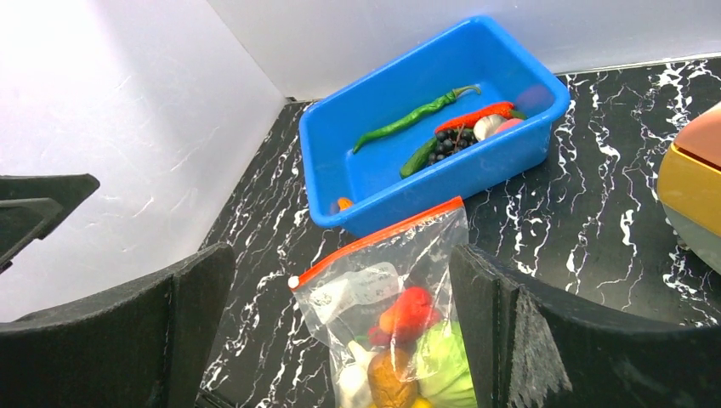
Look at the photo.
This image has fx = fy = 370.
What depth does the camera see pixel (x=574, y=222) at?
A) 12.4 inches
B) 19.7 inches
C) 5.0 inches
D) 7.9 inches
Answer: B
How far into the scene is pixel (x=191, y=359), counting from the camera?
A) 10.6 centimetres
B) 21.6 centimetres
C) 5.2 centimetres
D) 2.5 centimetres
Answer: A
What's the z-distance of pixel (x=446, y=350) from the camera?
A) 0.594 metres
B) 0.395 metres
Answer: B
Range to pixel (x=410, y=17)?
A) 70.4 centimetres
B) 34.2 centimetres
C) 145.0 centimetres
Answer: A
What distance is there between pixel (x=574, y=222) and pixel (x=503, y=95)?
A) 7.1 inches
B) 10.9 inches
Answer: B
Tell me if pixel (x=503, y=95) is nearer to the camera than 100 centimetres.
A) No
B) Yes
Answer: B
